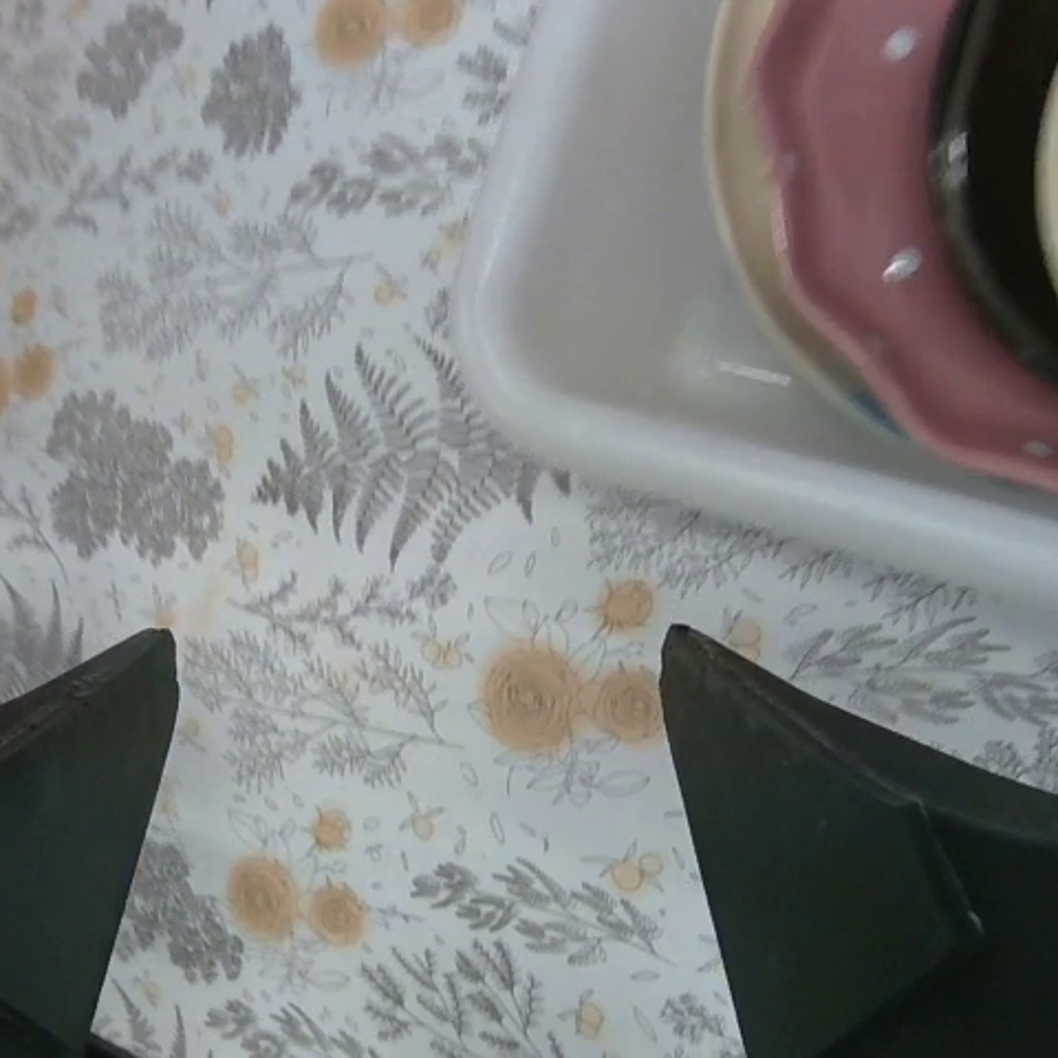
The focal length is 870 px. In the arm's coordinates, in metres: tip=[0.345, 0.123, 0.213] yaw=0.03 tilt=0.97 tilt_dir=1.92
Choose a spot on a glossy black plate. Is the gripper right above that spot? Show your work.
Glossy black plate: at (1006, 45)
Going straight down, the gripper lands at: (649, 600)
Offset right in the image ≈ 0.100 m
Offset up in the image ≈ 0.125 m
Image right, in the arm's axes = (cos(yaw), sin(yaw)) = (cos(0.03), sin(0.03)) = (1.000, 0.030)
Image up, in the arm's axes = (-sin(yaw), cos(yaw)) = (-0.030, 1.000)
Move = offset right × image right + offset up × image up = 0.100 × (1.000, 0.030) + 0.125 × (-0.030, 1.000) = (0.096, 0.128) m
New position = tip + move = (0.345, 0.123) + (0.096, 0.128) = (0.441, 0.251) m
Length of the move = √(0.096² + 0.128²) = 0.160 m
Lined up (within 0.02 m)? 0.160 ≥ 0.02, so no
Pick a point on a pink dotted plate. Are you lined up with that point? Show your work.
Pink dotted plate: at (845, 71)
Going straight down, the gripper lands at: (649, 600)
Offset right in the image ≈ 0.069 m
Offset up in the image ≈ 0.131 m
Image right, in the arm's axes = (cos(yaw), sin(yaw)) = (cos(0.03), sin(0.03)) = (1.000, 0.030)
Image up, in the arm's axes = (-sin(yaw), cos(yaw)) = (-0.030, 1.000)
Move = offset right × image right + offset up × image up = 0.069 × (1.000, 0.030) + 0.131 × (-0.030, 1.000) = (0.065, 0.133) m
New position = tip + move = (0.345, 0.123) + (0.065, 0.133) = (0.410, 0.256) m
Length of the move = √(0.065² + 0.133²) = 0.148 m
Lined up (within 0.02 m)? 0.148 ≥ 0.02, so no
